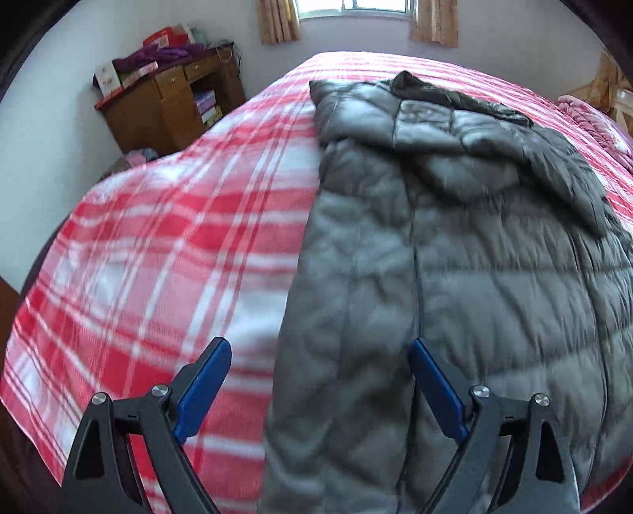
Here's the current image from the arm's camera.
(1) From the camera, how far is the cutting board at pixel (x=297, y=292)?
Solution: I don't see the cutting board anywhere in the frame.
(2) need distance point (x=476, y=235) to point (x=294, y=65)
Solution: Roughly 2.274 m.
